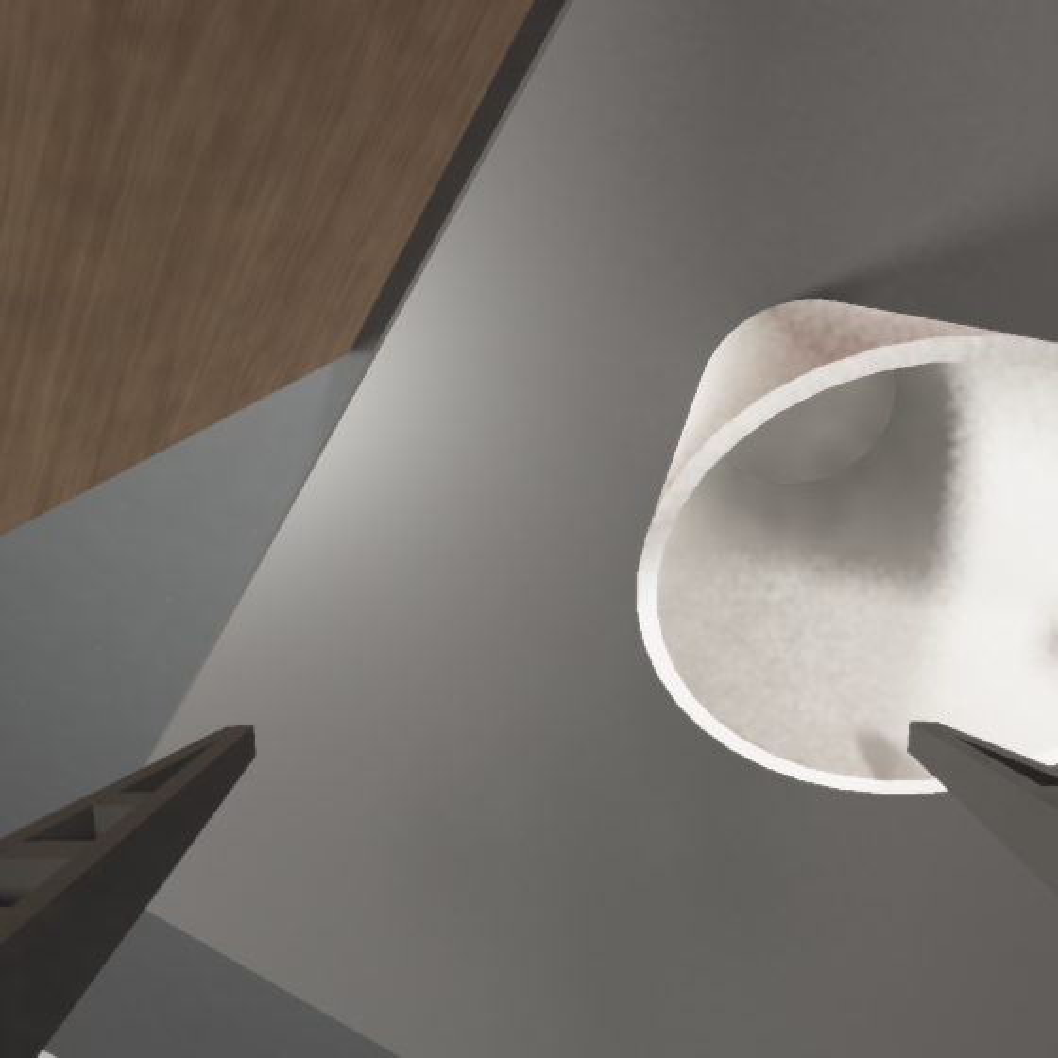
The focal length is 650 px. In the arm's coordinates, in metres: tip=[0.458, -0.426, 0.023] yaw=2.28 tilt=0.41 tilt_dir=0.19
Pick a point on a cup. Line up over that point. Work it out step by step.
Cup: at (862, 545)
Going straight down, the gripper lands at: (631, 456)
Gap right in the image ≈ 0.058 m
Gap up in the image ≈ -0.004 m
Image right, in the arm's axes = (cos(yaw), sin(yaw)) = (cos(2.28), sin(2.28)) = (-0.651, 0.759)
Image up, in the arm's axes = (-sin(yaw), cos(yaw)) = (-0.759, -0.651)
Move = gap right * image right + gap up * image up = 0.058 * (-0.651, 0.759) + (-0.004) * (-0.759, -0.651) = (-0.035, 0.047) m
New position = tip + move = (0.458, -0.426) + (-0.035, 0.047) = (0.423, -0.379) m
Distance to move = sqrt((-0.035)^2 + 0.047^2) = 0.059 m
Lined up already (within 0.02 m)? 0.059 >= 0.02, so no
